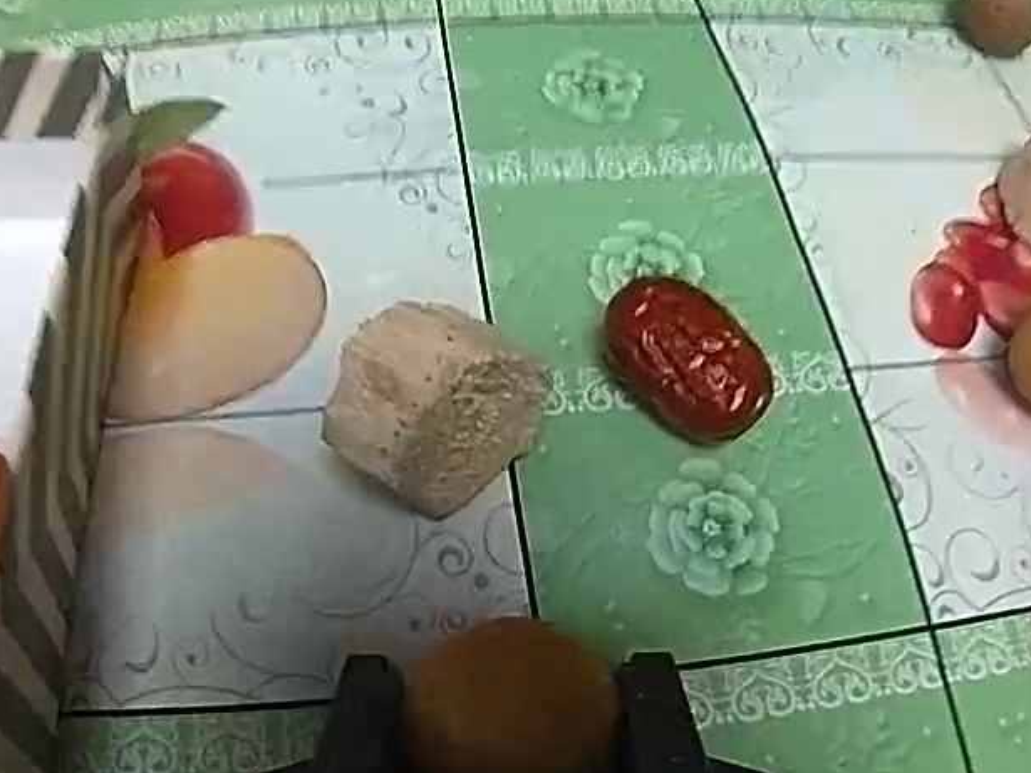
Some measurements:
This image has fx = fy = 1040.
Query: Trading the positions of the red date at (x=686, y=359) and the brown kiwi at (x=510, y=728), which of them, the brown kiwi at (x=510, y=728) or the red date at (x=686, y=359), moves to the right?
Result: The brown kiwi.
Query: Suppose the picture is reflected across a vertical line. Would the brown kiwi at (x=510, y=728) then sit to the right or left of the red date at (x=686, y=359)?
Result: Right.
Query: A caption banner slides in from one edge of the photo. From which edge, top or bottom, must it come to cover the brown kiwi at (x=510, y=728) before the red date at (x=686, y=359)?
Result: Bottom.
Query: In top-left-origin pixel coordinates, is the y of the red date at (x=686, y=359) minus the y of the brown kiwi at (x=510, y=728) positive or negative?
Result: Negative.
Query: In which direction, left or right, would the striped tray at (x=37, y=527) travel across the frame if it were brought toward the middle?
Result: Right.
